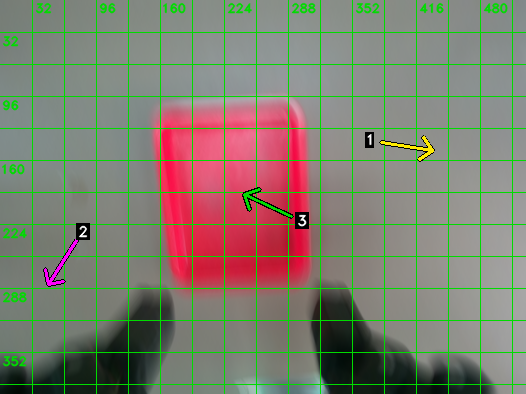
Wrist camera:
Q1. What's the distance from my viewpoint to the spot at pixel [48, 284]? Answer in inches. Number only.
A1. 25.1

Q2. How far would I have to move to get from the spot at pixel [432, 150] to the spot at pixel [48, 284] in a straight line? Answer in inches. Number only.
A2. 31.3

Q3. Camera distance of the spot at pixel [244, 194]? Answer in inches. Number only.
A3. 23.6

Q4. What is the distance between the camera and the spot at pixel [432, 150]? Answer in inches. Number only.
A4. 23.0

